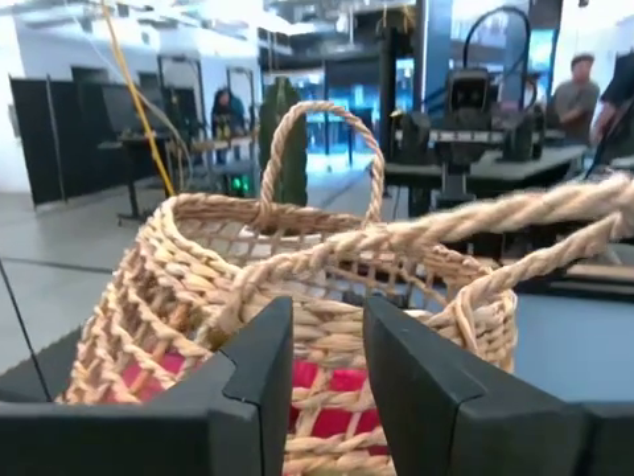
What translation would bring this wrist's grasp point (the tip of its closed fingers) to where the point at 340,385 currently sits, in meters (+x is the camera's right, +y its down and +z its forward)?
(0.007, 0.054, 0.104)

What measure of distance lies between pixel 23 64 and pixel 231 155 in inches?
91.47

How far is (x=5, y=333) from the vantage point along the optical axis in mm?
2345

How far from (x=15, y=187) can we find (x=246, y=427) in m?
5.620

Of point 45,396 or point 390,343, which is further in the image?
point 45,396

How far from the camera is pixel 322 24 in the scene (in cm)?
454.1

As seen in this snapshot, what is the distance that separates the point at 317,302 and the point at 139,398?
0.105 m

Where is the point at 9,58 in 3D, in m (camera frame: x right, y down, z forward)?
(-3.132, -1.825, 4.172)

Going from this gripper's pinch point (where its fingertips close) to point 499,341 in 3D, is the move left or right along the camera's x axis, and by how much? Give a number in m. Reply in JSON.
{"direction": "right", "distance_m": 0.098}

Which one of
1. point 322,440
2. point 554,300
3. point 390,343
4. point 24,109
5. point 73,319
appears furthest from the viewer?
point 24,109

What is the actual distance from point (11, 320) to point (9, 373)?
0.733 metres

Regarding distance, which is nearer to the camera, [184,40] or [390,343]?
[390,343]

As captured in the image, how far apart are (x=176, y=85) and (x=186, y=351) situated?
464.5 centimetres

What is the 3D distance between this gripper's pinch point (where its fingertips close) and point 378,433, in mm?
130

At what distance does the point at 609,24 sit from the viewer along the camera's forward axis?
3.379 metres

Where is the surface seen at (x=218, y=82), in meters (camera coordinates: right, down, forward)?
(-1.095, -1.717, 4.685)

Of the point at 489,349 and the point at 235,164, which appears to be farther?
the point at 235,164

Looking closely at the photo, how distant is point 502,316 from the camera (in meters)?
0.247

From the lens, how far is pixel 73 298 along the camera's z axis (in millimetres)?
2659

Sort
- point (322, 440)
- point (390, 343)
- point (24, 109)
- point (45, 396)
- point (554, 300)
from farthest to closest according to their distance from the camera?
point (24, 109)
point (45, 396)
point (554, 300)
point (322, 440)
point (390, 343)

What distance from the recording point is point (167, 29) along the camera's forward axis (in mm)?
4513

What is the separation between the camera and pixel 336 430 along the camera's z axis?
0.691ft

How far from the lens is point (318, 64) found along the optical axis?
4632 millimetres

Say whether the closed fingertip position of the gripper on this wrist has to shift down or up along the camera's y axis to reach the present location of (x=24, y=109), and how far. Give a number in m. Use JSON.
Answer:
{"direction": "up", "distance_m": 1.241}

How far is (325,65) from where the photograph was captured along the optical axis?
463.4 centimetres

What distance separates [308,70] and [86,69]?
7.774ft

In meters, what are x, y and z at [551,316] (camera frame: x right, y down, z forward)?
(0.350, 0.118, 0.654)
